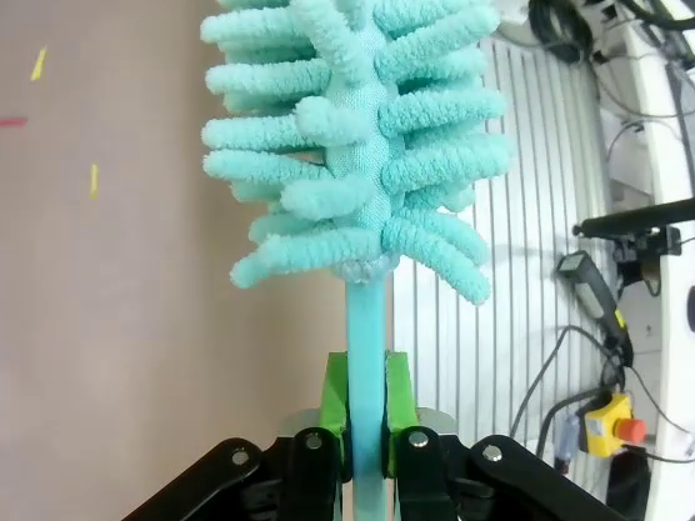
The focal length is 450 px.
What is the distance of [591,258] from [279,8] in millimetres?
664

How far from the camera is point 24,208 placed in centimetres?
23.8

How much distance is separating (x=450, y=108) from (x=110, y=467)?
0.286 m

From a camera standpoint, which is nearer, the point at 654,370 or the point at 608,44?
the point at 654,370

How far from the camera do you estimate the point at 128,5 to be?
0.274 meters

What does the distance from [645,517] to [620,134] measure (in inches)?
25.90

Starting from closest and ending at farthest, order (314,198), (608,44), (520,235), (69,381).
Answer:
(314,198)
(69,381)
(520,235)
(608,44)

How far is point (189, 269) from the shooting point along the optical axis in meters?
0.280

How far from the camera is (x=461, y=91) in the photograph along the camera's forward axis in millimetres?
95

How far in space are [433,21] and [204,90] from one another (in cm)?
24.7

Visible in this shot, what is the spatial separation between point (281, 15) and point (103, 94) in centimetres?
23.7

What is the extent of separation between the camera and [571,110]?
0.668 metres

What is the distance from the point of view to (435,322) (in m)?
0.521

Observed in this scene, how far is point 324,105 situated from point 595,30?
841mm

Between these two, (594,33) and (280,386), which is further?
(594,33)

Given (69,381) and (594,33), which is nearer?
(69,381)

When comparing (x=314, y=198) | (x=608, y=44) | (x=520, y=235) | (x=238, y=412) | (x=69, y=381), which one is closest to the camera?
(x=314, y=198)

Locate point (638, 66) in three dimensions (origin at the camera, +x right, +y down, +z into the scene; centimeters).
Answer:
(49.7, -33.7, 61.8)

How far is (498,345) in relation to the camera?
0.553m

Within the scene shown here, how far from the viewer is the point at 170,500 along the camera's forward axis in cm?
8.1

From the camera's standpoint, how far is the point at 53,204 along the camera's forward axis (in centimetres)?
24.7

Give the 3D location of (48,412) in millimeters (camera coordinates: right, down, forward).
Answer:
(-190, 95, 232)

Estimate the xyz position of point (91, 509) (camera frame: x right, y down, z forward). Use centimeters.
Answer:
(-17.0, 16.3, 23.4)
